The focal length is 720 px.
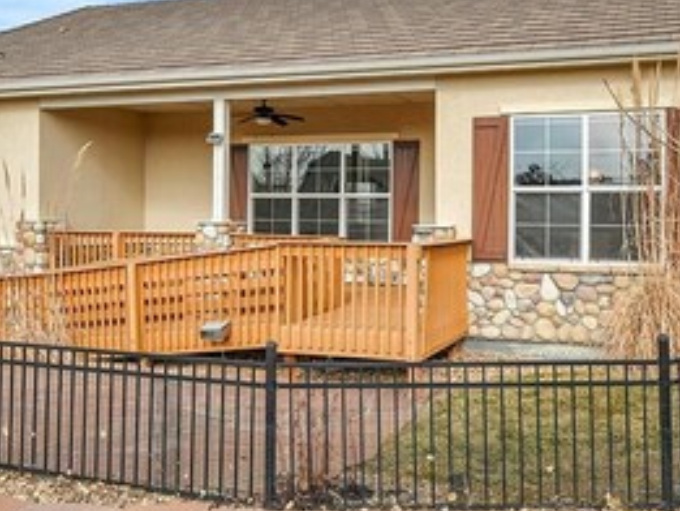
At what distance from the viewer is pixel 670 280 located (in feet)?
22.2

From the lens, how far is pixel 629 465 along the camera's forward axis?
432cm

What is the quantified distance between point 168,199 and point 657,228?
29.6 feet

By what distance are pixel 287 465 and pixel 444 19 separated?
7114mm

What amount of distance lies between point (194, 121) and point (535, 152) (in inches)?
272

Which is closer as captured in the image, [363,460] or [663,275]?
[363,460]

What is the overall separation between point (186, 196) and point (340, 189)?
9.88ft

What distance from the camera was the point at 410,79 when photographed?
30.7ft

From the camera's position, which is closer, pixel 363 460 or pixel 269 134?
pixel 363 460

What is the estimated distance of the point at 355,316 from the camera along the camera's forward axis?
7500mm

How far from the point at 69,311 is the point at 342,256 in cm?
307

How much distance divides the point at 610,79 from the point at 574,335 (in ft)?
9.99

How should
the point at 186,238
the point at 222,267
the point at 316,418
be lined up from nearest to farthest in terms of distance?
the point at 316,418, the point at 222,267, the point at 186,238

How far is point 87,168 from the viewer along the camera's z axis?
1239 cm

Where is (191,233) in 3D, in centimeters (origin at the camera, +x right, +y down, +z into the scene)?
(-232, -40, 1191)

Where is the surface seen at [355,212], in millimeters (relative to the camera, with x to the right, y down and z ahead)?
(313, -751, 12032)

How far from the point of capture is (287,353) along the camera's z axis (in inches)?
311

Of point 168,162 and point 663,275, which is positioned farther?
point 168,162

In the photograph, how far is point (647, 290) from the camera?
688cm

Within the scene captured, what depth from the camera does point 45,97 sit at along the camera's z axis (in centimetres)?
1156

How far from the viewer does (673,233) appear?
22.7 ft

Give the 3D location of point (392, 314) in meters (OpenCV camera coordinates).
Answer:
(0.56, 0.57, 7.37)

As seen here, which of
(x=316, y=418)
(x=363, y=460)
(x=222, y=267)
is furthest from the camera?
(x=222, y=267)
